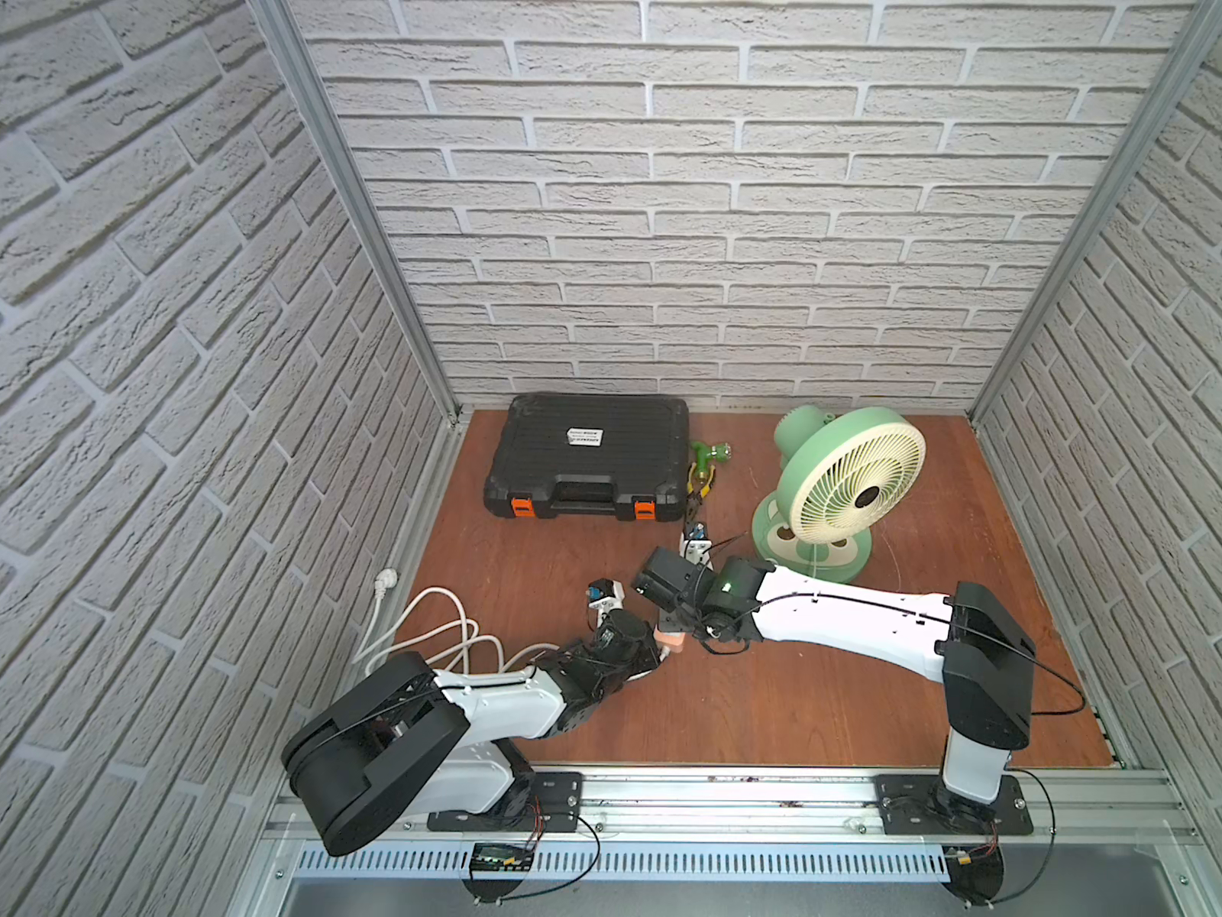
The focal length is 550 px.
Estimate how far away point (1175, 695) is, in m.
0.77
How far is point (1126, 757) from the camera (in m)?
0.84
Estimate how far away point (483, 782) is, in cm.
60.2
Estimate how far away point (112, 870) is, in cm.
53.6
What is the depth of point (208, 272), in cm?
62.1
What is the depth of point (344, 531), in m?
0.89
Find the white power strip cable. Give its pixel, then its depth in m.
(384, 581), 0.987 m
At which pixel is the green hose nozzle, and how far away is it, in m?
(720, 453), 1.117 m
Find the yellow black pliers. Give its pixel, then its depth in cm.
(695, 496), 107.1 cm
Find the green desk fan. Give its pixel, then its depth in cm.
(839, 480), 76.9 cm
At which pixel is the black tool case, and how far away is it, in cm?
(599, 455), 105.9 cm
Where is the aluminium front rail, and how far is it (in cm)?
(735, 842), 72.5 cm
